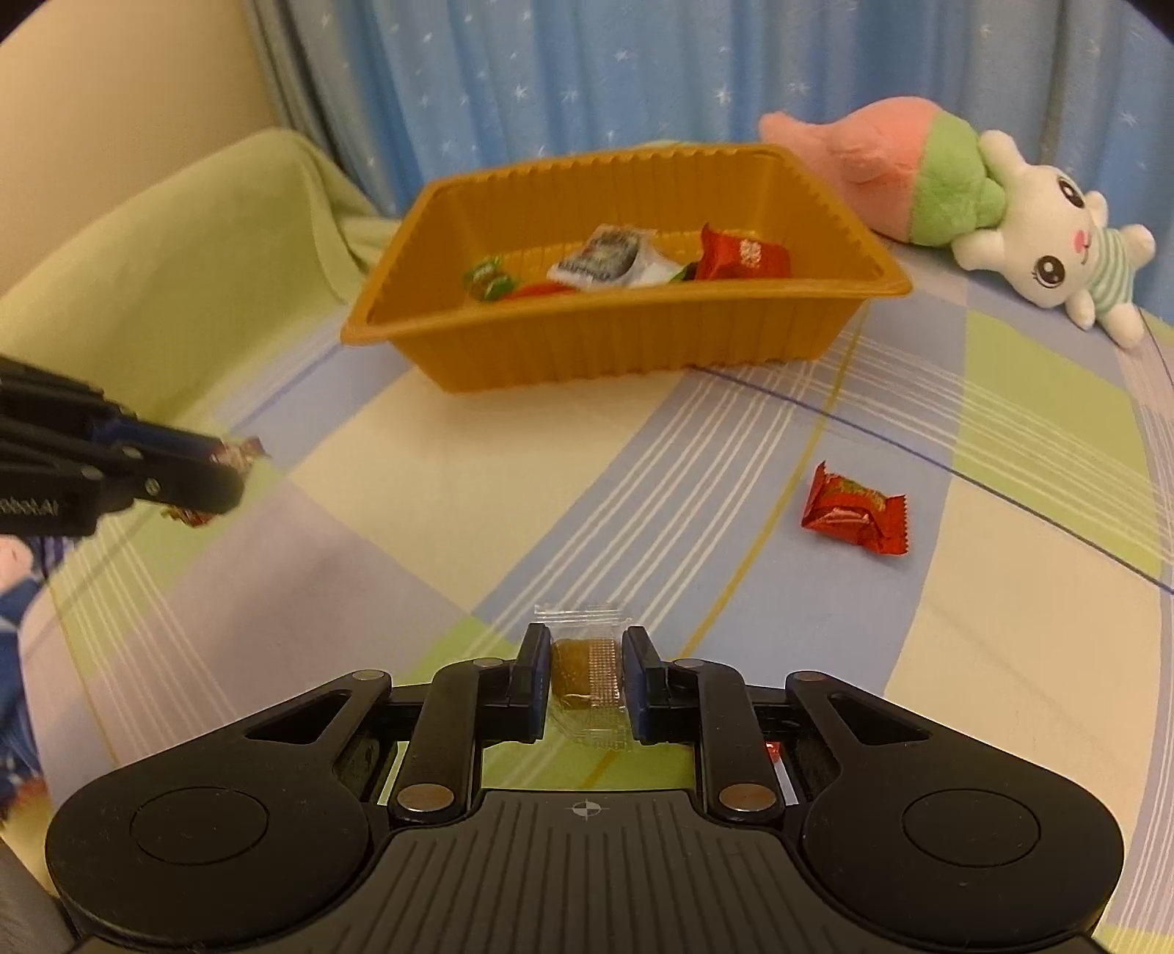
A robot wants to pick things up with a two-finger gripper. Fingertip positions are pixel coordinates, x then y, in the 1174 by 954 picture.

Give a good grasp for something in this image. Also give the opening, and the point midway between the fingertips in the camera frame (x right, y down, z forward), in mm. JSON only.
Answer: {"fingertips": [[842, 567], [855, 476]], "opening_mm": 49, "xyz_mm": [108, 5, 208]}

